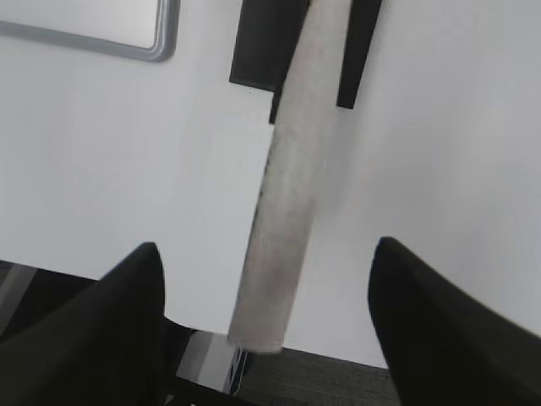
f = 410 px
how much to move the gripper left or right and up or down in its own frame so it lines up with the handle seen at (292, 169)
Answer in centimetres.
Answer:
right 0.8cm, up 2.6cm
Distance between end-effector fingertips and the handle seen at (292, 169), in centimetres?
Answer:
3.2cm
